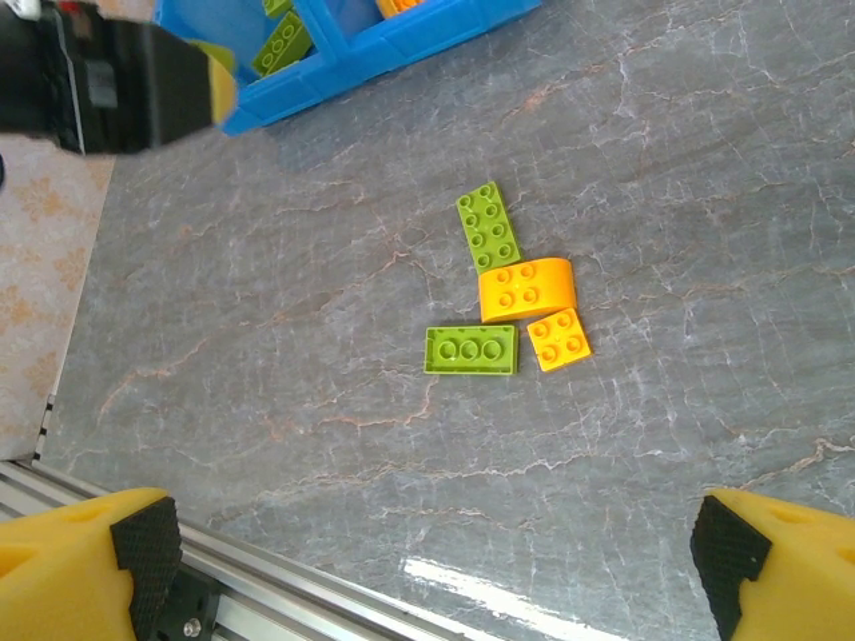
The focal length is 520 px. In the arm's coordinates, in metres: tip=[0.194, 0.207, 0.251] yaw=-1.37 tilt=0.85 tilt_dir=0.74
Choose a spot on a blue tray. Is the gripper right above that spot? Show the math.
Blue tray: pixel (402, 46)
Where the gripper would land: (644, 468)
Offset right in the image: about -0.137 m
Offset up in the image: about 0.308 m
Image right, in the arm's axes = (cos(yaw), sin(yaw)) = (cos(-1.37), sin(-1.37)) = (0.199, -0.980)
Image up, in the arm's axes = (-sin(yaw), cos(yaw)) = (0.980, 0.199)
Move = offset right * image right + offset up * image up = -0.137 * (0.199, -0.980) + 0.308 * (0.980, 0.199) = (0.275, 0.196) m
New position = tip + move = (0.194, 0.207) + (0.275, 0.196) = (0.469, 0.403) m
Distance to move = sqrt(0.275^2 + 0.196^2) = 0.338 m
Lined up (within 0.02 m)? 0.338 >= 0.02, so no
